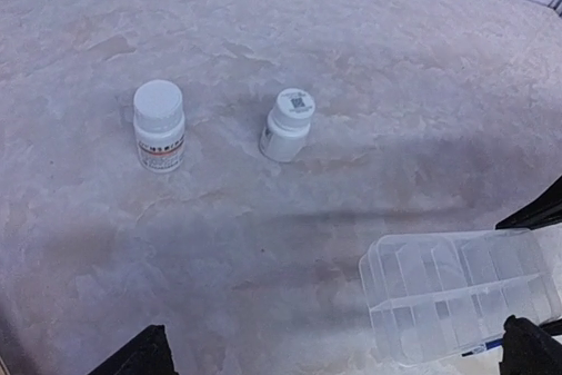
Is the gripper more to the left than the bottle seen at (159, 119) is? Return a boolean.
False

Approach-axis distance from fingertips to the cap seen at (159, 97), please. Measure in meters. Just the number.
0.141

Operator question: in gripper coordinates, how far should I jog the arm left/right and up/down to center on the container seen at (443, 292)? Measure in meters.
0.053 to the right; 0.050 down

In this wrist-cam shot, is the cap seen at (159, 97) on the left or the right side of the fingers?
left

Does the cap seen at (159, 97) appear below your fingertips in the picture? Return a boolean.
False

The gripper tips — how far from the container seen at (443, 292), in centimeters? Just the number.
9.9

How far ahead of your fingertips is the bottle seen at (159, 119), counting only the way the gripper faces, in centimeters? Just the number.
13.1

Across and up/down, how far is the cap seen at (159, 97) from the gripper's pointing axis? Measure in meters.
0.100 to the left; 0.024 up

